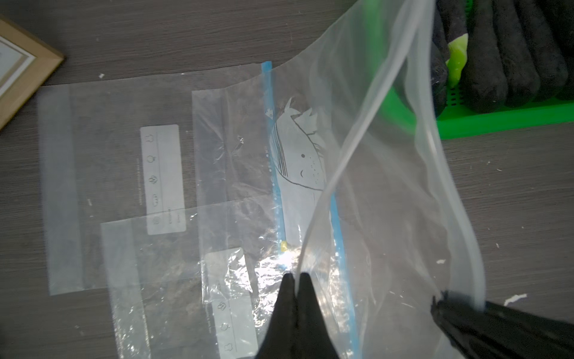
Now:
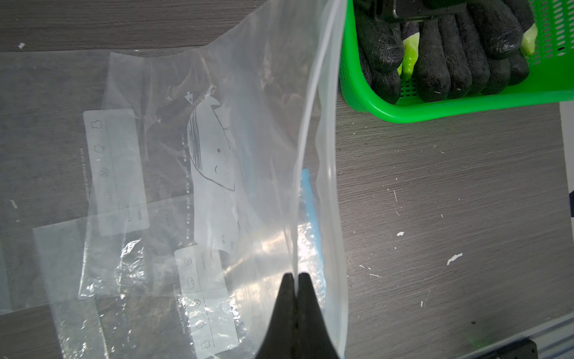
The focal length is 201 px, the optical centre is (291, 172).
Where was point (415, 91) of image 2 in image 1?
[462, 99]
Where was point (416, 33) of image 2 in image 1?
[464, 34]
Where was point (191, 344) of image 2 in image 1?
[216, 344]
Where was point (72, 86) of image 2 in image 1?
[134, 106]
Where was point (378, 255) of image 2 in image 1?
[413, 282]
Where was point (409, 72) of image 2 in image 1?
[456, 78]
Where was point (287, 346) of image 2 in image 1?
on the gripper
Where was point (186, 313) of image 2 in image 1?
[213, 314]
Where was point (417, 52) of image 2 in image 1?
[465, 56]
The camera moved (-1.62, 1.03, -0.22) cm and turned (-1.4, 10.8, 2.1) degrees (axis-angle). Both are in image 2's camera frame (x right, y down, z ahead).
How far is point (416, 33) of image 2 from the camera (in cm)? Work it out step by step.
In image 1: (464, 34)
Lens distortion: small, but non-square pixels can throw off triangulation
Depth by eye ~ 28.0 cm
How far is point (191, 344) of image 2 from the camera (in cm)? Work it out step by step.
In image 1: (216, 344)
Lens distortion: small, but non-square pixels can throw off triangulation
Depth by eye ~ 25.2 cm
